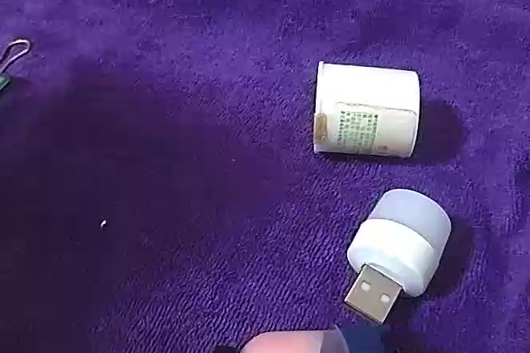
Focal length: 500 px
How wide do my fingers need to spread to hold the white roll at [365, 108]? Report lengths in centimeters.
That'd be about 3.1 centimeters.

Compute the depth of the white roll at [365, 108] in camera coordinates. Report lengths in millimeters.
Approximately 141 millimeters.

